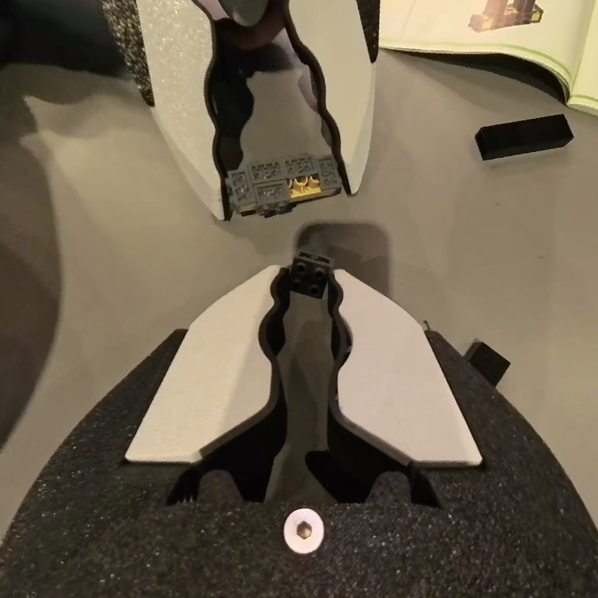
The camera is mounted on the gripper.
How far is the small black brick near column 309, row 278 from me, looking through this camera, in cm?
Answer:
Around 14.1 cm.
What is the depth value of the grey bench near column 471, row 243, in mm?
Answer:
The depth is 175 mm.
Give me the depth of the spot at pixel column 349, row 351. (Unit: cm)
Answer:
Maybe 8.7 cm.
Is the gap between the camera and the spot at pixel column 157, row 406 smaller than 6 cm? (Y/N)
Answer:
N.
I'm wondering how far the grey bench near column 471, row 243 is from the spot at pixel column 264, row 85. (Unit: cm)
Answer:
I get 14.9 cm.
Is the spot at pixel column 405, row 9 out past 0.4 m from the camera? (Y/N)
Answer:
N.
